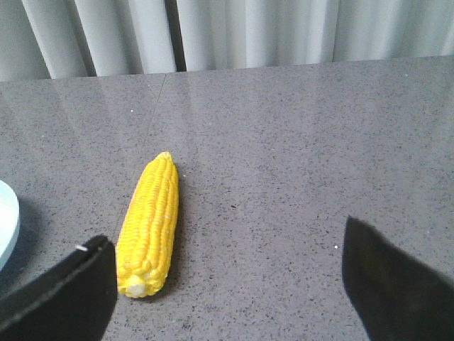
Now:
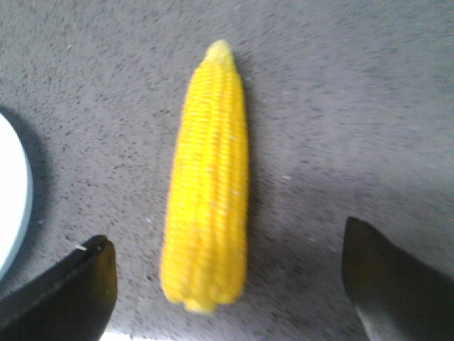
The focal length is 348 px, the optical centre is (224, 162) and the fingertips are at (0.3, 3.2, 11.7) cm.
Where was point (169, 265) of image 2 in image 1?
[118, 254]
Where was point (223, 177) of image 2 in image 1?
[159, 207]
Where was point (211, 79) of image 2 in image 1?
[157, 164]
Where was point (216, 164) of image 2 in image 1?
[154, 200]
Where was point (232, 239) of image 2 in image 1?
[161, 239]
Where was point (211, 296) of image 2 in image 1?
[144, 268]
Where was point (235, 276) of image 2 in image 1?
[162, 260]
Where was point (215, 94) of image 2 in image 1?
[158, 170]
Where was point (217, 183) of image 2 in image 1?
[154, 209]
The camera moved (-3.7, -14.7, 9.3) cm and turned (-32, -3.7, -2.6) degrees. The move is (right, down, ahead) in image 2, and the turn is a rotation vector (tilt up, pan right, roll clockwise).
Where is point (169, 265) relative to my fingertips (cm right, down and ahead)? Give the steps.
Match in image 1: (118, 254)
Lens distortion: small
Corrected for the turn = (118, 254) rotated by (32, 3.7, 2.6) degrees = (142, 50)
Disparity in y = 50 - 265 = -215 px
Pixels from centre = 50 - 162 = -112 px
Depth = (focal length * move down - pixels from centre * move ahead) / disparity = (348 * (-14.7) - (-112) * 9.3) / (-215) = (-5115.6 - (-1041.6)) / (-215) = -4074 / (-215) = 18.9 cm
Right of the camera = (x - centre x) * depth / focal length = (169 - 224) * 18.9 / 348 = -3.0 cm
Down from the camera = (y - centre y) * depth / focal length = (265 - 162) * 18.9 / 348 = 5.6 cm
From the fingertips = (right, down, depth) - fingertips = (-3.0, 5.6, 18.9) - (0.3, 3.2, 11.7) = (-3.3, 2.4, 7.2) cm
Between the fingers? no
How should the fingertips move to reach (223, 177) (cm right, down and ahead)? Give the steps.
Match in image 1: (159, 207)
Lens distortion: small
Corrected for the turn = (159, 207) rotated by (32, 3.7, 2.6) degrees = (180, 0)
Disparity in y = 0 - 177 = -177 px
Pixels from centre = 0 - 162 = -162 px
Depth = (focal length * move down - pixels from centre * move ahead) / disparity = (348 * (-14.7) - (-162) * 9.3) / (-177) = (-5115.6 - (-1506.6)) / (-177) = -3609 / (-177) = 20.4 cm
Right of the camera = (x - centre x) * depth / focal length = (223 - 224) * 20.4 / 348 = -0.1 cm
Down from the camera = (y - centre y) * depth / focal length = (177 - 162) * 20.4 / 348 = 0.9 cm
From the fingertips = (right, down, depth) - fingertips = (-0.1, 0.9, 20.4) - (0.3, 3.2, 11.7) = (-0.4, -2.3, 8.7) cm
Between the fingers? no
